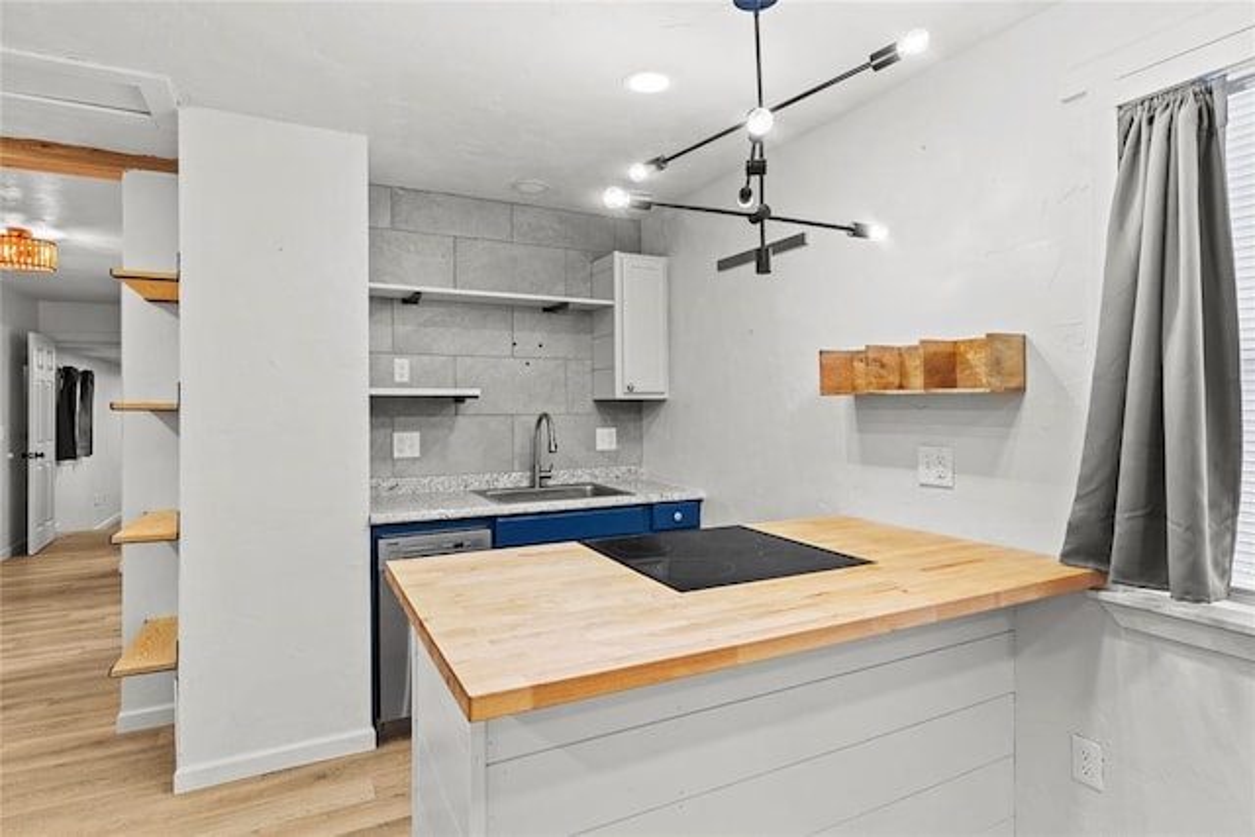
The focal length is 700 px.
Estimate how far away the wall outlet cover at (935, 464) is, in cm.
227.3
